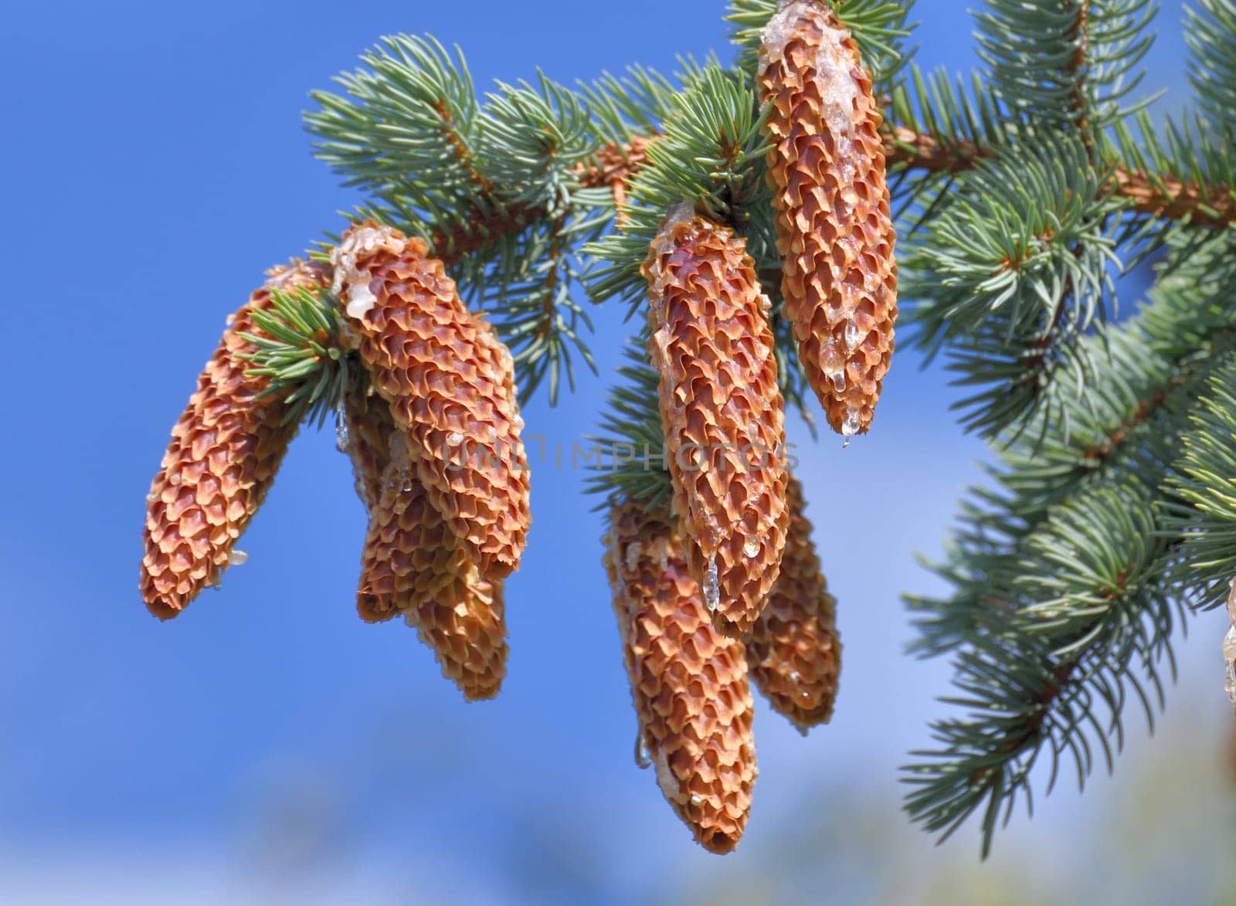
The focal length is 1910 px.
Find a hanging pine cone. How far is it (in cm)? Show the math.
Pixel: (721, 413)
Edge pixels: (687, 209), (743, 632)
Size in pixels = √((743 − 687)² + (632 − 209)²) = 427 px
Physical size ≈ 10.2 cm
Distance from the camera = focal length × physical size ÷ size in pixels = 1910 × 10.2 ÷ 427 = 45.6 cm
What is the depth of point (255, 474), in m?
0.495
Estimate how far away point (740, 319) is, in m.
0.466
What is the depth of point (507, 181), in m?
0.555
